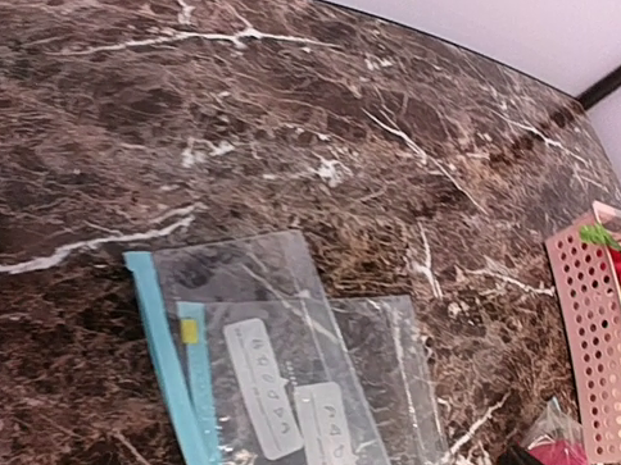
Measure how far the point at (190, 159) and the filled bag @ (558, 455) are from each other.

Around 373mm.

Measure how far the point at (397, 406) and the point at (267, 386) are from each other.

Around 102mm.

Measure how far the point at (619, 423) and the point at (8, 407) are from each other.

Around 515mm.

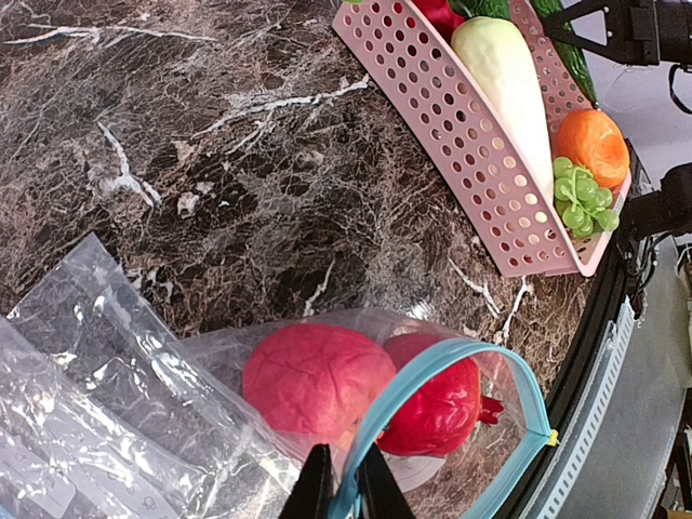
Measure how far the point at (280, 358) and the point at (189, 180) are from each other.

Around 129mm.

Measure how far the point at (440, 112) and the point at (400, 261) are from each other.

Around 113mm.

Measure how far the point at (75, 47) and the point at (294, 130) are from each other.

Around 178mm.

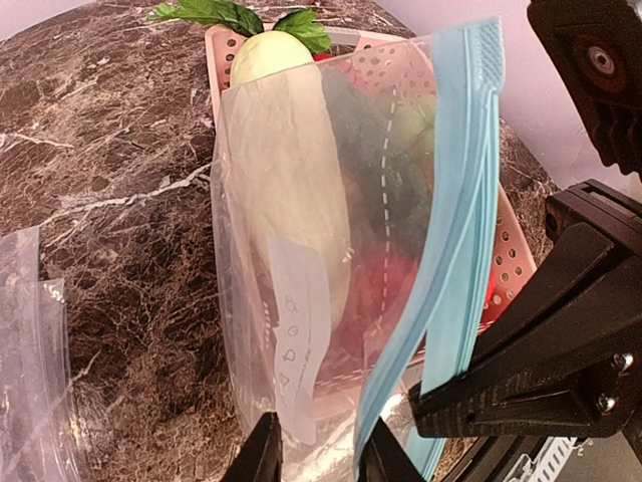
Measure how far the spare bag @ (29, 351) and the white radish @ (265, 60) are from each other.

Around 258mm.

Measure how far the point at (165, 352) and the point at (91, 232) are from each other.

Around 112mm.

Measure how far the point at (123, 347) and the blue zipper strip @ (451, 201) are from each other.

Around 230mm.

